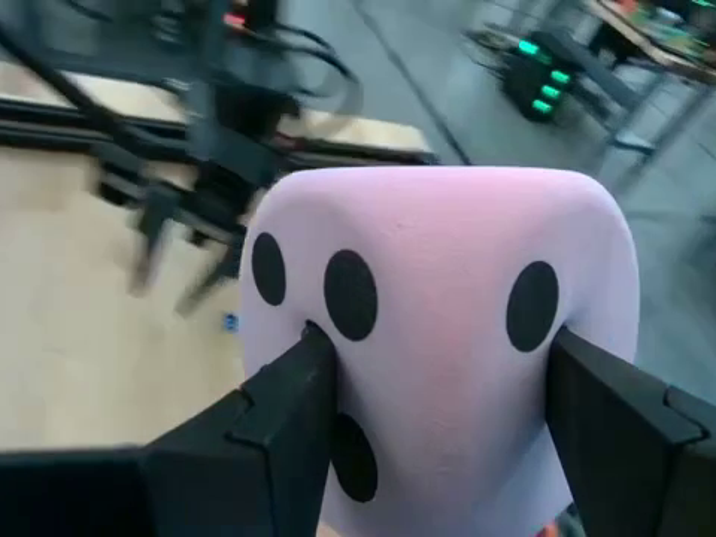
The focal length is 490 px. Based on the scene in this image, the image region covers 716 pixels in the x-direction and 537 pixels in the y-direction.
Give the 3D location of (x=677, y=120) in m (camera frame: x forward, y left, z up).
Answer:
(3.284, -2.303, 1.069)

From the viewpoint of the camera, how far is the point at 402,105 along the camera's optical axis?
9.574 ft

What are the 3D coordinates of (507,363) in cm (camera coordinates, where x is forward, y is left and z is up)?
(8.4, -2.7, -1.7)

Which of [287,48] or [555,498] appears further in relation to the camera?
[287,48]

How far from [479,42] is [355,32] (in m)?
1.342

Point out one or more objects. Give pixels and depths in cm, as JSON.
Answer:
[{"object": "pink die", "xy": [436, 322], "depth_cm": 8.0}]

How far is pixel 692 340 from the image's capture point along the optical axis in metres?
2.286

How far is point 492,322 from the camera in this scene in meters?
0.081

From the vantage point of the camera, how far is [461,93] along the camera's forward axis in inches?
131.49

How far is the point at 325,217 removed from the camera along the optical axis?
0.306 ft

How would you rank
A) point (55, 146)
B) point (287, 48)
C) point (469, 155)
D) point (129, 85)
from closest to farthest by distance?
1. point (287, 48)
2. point (55, 146)
3. point (129, 85)
4. point (469, 155)

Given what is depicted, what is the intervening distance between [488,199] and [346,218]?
2.6 centimetres

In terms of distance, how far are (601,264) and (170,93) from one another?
2.691ft

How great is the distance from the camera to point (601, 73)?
3138 millimetres

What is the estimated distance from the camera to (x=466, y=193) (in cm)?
8.6

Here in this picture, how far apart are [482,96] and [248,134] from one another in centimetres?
336.0

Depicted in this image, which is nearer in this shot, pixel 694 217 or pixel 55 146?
pixel 55 146

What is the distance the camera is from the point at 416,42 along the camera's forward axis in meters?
3.652
